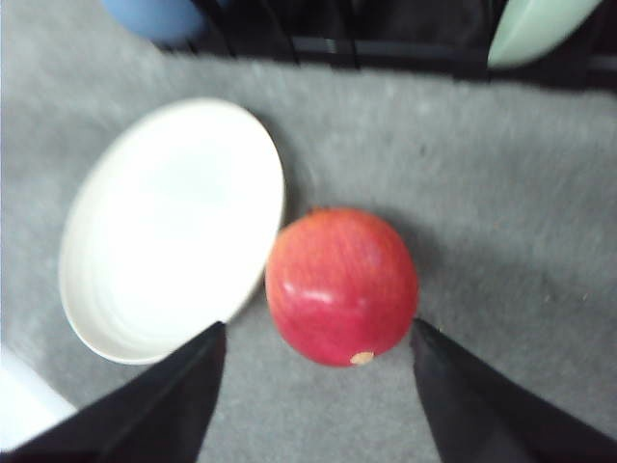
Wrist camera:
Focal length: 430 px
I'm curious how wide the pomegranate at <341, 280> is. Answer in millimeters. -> 74mm.
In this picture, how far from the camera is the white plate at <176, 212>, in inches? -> 13.7in.
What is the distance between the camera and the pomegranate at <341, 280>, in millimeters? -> 192mm.
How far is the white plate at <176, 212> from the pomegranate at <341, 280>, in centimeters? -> 20.2cm.
